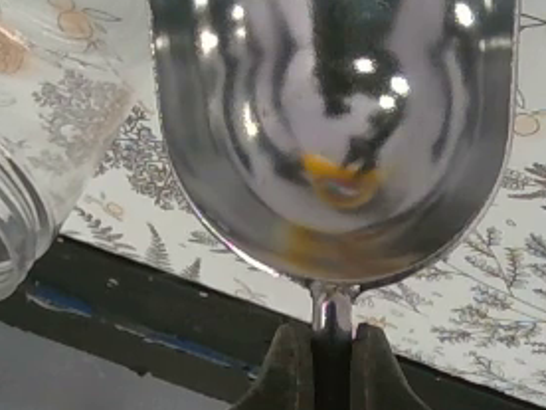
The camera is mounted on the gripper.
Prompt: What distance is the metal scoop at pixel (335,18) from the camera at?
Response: about 0.111 meters

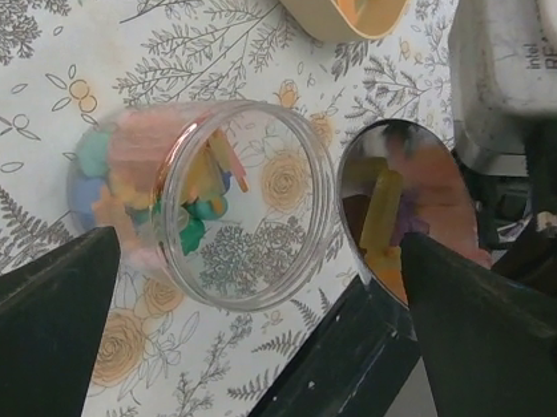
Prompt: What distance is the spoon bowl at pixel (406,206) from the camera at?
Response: about 0.177 meters

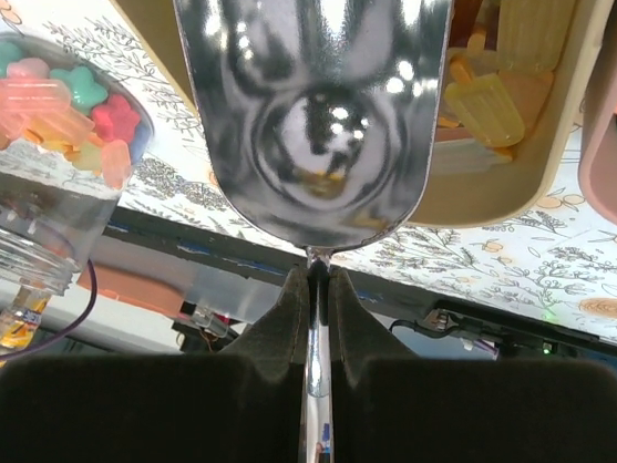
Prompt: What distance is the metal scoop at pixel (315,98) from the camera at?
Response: about 0.093 meters

